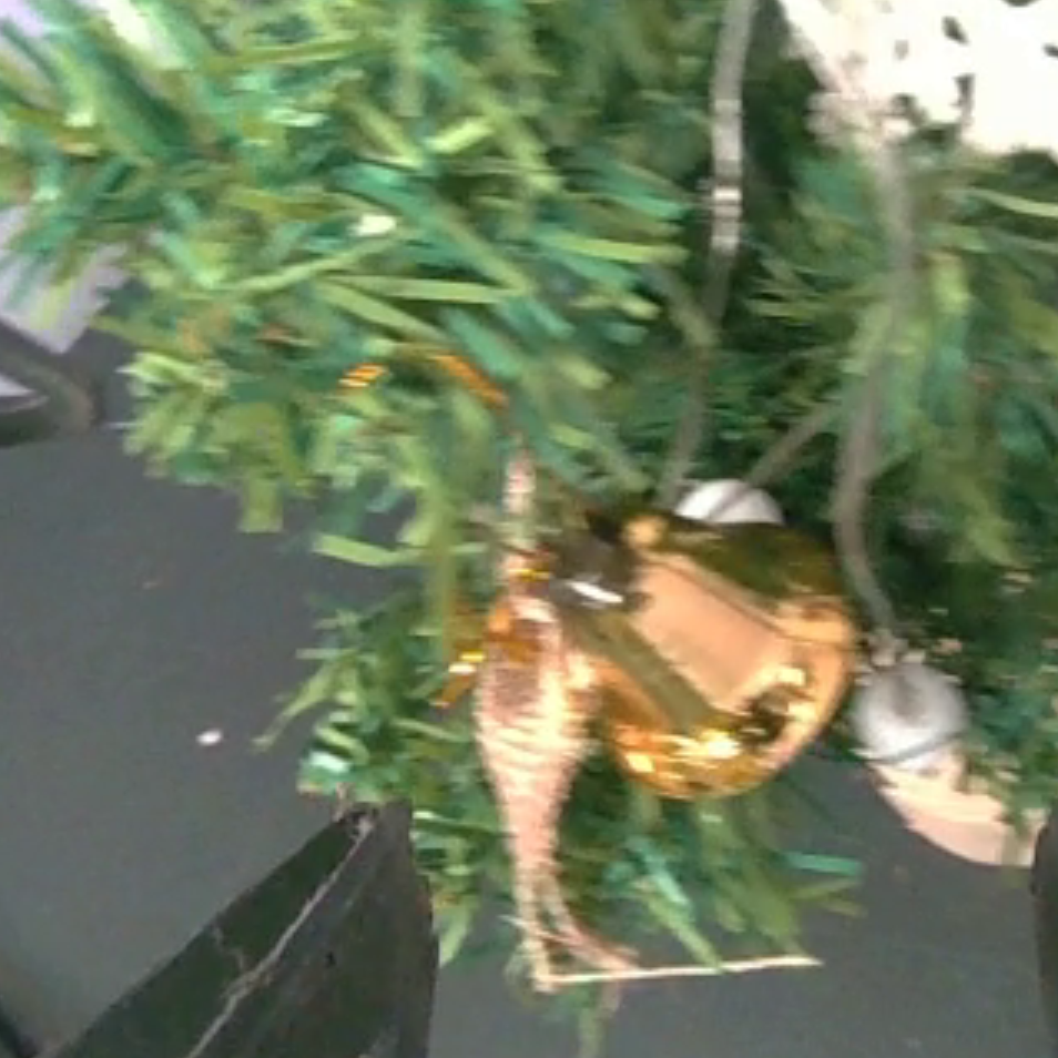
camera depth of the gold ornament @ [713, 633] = 0.14 meters
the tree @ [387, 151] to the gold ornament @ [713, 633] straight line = 0.06 meters
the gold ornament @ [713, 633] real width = 0.03 meters
